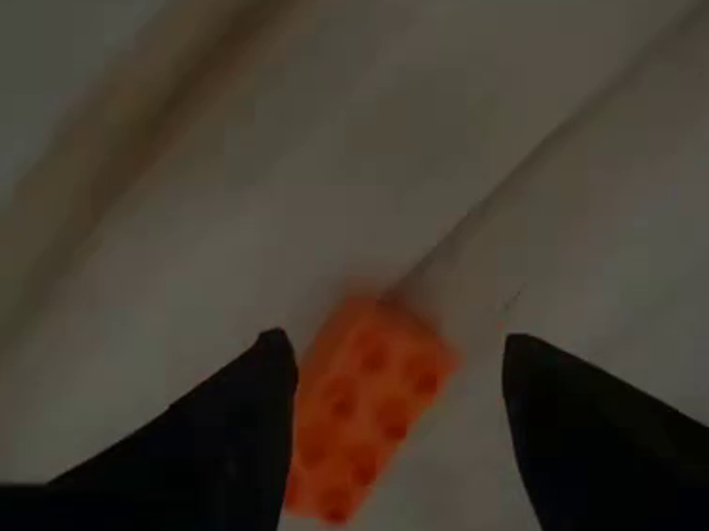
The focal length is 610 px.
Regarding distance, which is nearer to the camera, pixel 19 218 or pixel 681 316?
pixel 19 218

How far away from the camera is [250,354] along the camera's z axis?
0.308 feet

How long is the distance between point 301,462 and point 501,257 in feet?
0.263

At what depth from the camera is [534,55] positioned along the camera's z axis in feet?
0.508

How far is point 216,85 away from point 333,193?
40 mm

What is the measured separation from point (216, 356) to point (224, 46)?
85 mm

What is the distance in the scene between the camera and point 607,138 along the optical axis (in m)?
0.167

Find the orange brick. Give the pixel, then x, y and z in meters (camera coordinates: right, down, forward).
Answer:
(363, 403), at (0.002, 0.037, 0.164)

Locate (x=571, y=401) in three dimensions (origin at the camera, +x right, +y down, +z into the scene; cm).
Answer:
(2.8, 1.8, 8.0)

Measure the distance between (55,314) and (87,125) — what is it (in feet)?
0.172

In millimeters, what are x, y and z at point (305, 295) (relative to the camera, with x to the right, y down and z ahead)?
(-14, 8, 172)

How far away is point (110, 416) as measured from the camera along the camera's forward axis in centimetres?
17.8

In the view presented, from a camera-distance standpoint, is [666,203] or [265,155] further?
[666,203]

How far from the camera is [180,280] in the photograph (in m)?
0.165

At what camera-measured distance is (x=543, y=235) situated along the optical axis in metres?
0.176

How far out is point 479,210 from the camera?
17.0 centimetres

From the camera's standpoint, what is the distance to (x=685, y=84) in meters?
0.164

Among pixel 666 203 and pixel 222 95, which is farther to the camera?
pixel 666 203
